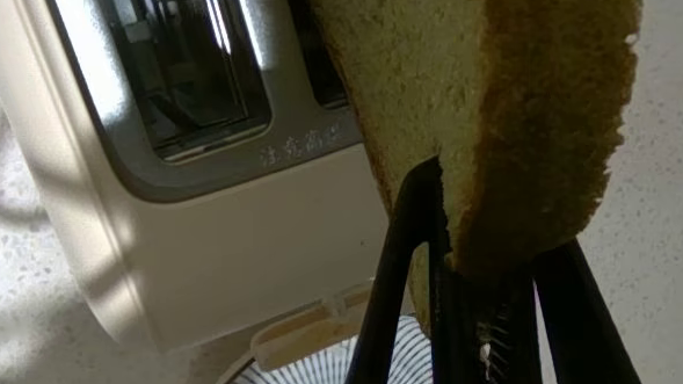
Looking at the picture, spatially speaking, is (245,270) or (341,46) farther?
(245,270)

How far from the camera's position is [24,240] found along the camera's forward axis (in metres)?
0.318

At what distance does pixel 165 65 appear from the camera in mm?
168

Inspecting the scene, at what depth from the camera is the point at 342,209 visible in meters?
0.192

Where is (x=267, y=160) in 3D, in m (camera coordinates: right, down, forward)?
(-0.017, -0.007, 0.180)

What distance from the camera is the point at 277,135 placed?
0.587 feet

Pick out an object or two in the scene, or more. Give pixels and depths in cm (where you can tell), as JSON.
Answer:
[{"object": "smooth cream toaster", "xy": [167, 185], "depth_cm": 17.3}, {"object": "bread slice", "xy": [467, 22]}]

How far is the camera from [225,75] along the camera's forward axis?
17.3cm

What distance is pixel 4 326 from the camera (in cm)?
32.4

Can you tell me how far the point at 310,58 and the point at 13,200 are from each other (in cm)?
18.8

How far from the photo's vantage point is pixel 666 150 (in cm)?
46.4

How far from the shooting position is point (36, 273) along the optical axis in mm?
323

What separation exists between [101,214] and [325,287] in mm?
60

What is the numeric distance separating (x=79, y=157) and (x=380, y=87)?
0.071m

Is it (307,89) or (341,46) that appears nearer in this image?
(341,46)

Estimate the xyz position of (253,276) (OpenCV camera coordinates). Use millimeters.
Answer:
(-22, 21, 188)
